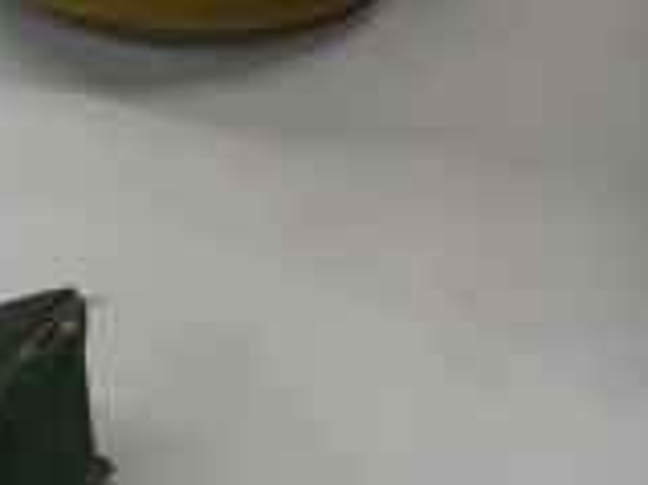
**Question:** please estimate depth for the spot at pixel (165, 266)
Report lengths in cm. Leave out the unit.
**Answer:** 12.1

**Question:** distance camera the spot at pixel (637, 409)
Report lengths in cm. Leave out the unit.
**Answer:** 10.6

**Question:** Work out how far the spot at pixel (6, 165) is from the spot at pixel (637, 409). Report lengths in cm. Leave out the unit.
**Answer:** 9.4

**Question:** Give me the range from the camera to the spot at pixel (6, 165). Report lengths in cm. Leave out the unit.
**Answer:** 13.2

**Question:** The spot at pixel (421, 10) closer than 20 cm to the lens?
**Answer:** Yes

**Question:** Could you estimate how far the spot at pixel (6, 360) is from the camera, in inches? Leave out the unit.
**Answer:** 2.9

